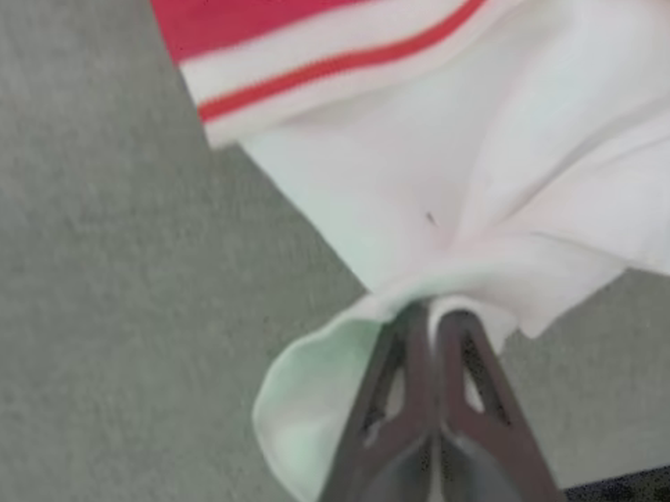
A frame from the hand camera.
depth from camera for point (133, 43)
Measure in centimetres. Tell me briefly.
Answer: Maybe 15.6 cm.
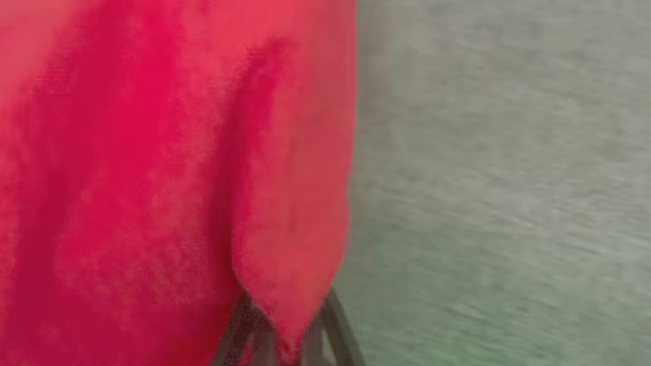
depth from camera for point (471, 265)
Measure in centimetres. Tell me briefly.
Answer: Maybe 12.3 cm.
